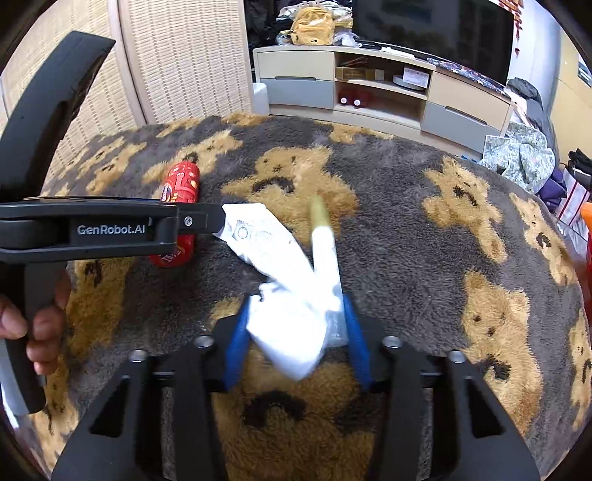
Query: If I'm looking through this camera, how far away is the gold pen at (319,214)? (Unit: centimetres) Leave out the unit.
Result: 15.5
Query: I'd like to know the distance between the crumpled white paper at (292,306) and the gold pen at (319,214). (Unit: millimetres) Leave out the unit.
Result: 70
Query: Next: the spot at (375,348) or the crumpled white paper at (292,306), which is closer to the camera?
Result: spot at (375,348)
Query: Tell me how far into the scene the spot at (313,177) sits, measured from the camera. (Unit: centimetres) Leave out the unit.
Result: 18.8
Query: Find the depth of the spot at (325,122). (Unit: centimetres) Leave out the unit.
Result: 26.2
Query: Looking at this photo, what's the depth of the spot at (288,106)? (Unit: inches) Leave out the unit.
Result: 47.6
